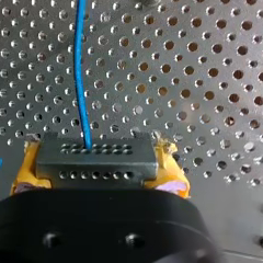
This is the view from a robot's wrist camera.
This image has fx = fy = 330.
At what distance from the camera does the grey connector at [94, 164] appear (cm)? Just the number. 12
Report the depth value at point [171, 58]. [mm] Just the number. 318
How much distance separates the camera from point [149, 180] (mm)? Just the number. 119
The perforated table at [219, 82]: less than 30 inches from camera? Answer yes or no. yes
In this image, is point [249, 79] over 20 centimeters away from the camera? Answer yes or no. yes
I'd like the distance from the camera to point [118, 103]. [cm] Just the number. 33
